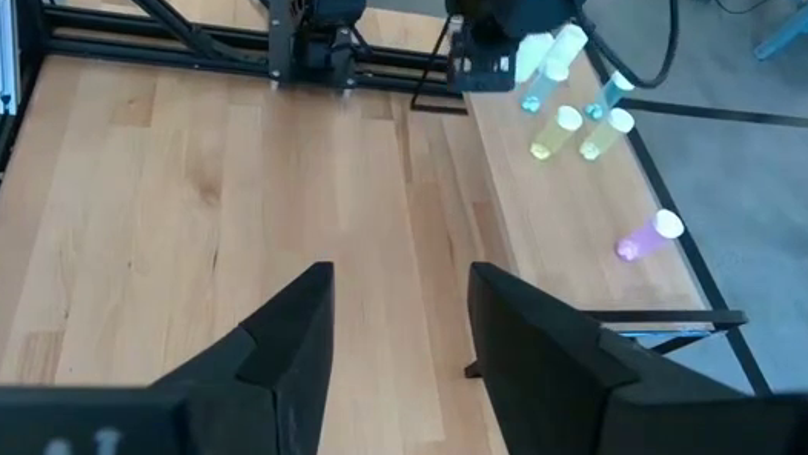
Does a rightward nudge carry the small bottle seen at [566, 123] away from the centre or toward the centre of the image?
Options: away from the centre | toward the centre
-> away from the centre
Judging by the camera image, is 'the gripper is not to the left of the pink bottle seen at [664, 229]' false or true?
Options: true | false
-> false
If the small bottle seen at [566, 123] slid straight toward the gripper, which way would it move across this image, right or left?
Options: left | right
-> left
To get the pink bottle seen at [664, 229] out of the picture by the shortest sideways route, do I slide it right or left?
Options: right | left
-> right
